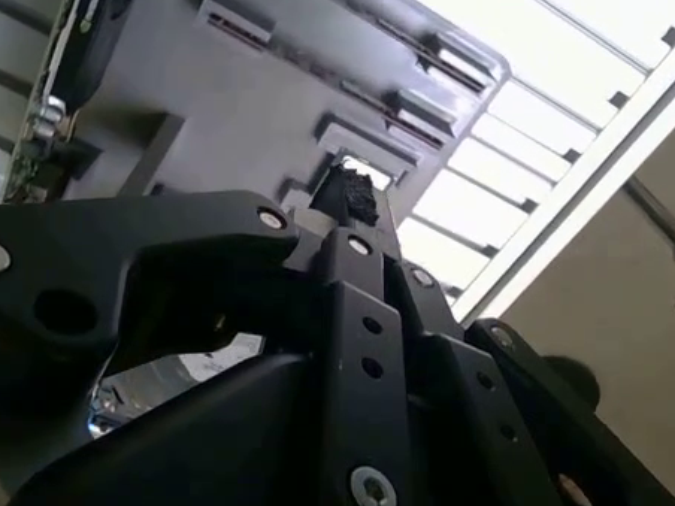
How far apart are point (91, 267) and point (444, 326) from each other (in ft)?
0.209

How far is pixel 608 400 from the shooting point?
1.697m

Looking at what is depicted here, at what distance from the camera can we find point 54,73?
23.6 cm

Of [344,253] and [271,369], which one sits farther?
[344,253]

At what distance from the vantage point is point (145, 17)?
29.2cm

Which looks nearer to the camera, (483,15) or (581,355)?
(483,15)

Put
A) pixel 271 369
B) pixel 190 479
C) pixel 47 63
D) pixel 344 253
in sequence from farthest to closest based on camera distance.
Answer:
pixel 47 63 > pixel 344 253 > pixel 271 369 > pixel 190 479

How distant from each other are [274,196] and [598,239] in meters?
1.205

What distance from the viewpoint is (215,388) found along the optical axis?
78mm

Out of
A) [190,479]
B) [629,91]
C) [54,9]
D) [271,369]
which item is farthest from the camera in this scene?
[629,91]

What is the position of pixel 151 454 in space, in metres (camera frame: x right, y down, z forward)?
(-0.020, 0.022, 0.064)

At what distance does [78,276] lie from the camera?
0.074 metres

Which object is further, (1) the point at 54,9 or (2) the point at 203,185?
(2) the point at 203,185

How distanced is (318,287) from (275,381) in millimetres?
25

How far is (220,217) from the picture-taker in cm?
10.3

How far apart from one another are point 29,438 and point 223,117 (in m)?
0.278

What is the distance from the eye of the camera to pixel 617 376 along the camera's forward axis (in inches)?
64.65

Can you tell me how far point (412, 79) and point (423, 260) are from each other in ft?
0.415

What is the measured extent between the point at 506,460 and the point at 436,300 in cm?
4.7

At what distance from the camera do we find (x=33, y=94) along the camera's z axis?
0.239m

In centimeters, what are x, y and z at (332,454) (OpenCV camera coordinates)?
(-0.1, 2.2, 6.6)

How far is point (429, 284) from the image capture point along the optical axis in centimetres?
12.5

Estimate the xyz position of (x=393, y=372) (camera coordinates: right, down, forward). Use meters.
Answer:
(0.008, 0.017, 0.085)
